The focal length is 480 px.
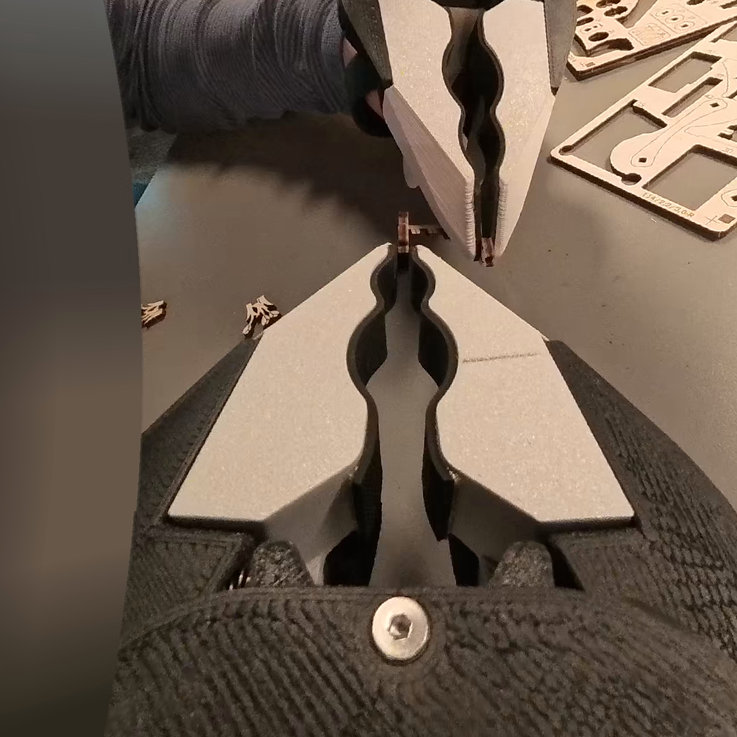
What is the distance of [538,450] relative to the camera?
7.5cm

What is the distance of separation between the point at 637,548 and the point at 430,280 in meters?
0.07

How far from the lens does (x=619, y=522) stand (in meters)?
0.07

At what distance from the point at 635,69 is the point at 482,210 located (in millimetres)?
172

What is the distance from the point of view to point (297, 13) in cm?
23.1

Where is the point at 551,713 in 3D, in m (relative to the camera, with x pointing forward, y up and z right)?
(0.049, -0.031, 0.017)

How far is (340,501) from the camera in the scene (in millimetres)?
74

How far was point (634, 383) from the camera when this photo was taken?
0.16 m

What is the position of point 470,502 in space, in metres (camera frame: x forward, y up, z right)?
(0.072, -0.018, 0.015)

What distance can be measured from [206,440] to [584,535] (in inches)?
2.23

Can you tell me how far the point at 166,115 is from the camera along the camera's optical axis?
34.4 centimetres

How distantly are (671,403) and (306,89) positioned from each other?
0.24 meters

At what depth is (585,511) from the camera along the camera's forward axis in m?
0.07

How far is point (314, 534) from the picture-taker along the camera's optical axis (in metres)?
0.07
